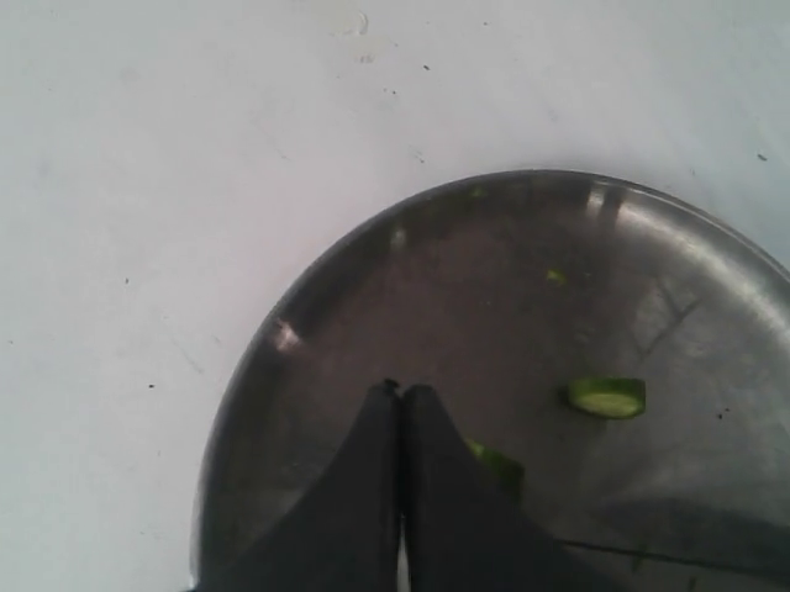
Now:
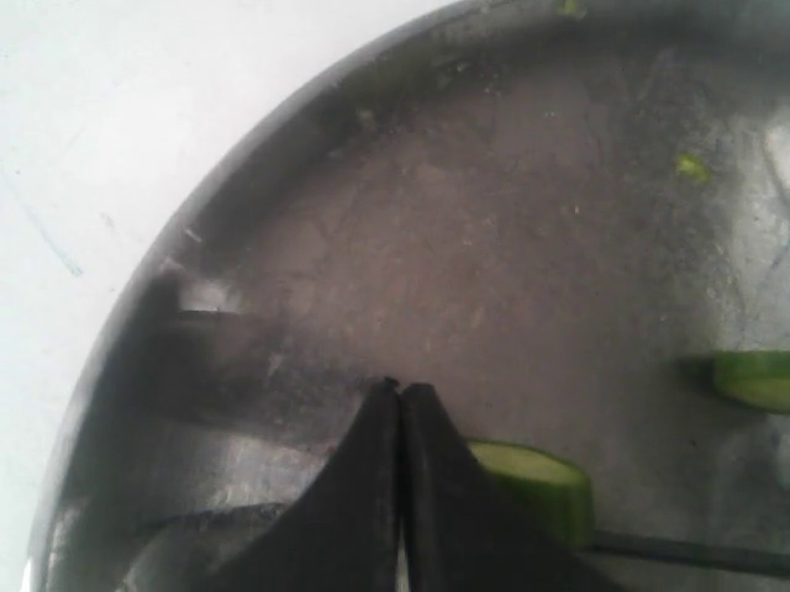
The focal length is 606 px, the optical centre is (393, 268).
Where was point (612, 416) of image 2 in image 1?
[510, 446]
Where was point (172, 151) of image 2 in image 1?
[254, 309]
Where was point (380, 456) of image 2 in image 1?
on the gripper
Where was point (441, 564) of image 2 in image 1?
on the gripper
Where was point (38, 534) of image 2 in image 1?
[194, 528]
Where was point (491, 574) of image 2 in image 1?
on the gripper
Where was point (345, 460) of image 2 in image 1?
on the gripper
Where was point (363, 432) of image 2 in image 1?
on the gripper
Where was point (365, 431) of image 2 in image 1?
on the gripper
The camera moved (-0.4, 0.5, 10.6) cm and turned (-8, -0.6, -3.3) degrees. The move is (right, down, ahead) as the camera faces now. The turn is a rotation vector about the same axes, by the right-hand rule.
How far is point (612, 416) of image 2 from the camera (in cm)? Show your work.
In image 1: (510, 446)
Lens distortion: small
Without the rotation = (510, 446) rotated by (8, 0.6, 3.3) degrees = (505, 364)
Disparity in x = 505 - 612 = -107 px
Pixels from centre = 505 - 393 = 112 px
Depth = (focal length * move right - pixels from centre * move ahead) / disparity = (606 * (-0.4) - 112 * 10.6) / (-107) = (-242.4 - 1187.2) / (-107) = -1429.6 / (-107) = 13.4 cm
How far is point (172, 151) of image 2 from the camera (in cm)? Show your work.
In image 1: (254, 309)
Lens distortion: small
Without the rotation = (254, 309) rotated by (8, 0.6, 3.3) degrees = (261, 216)
Disparity in x = 261 - 172 = 89 px
Pixels from centre = 261 - 393 = -132 px
Depth = (focal length * move right - pixels from centre * move ahead) / disparity = (606 * (-0.4) - (-132) * 10.6) / 89 = (-242.4 - (-1399.2)) / 89 = 1156.8 / 89 = 13.0 cm
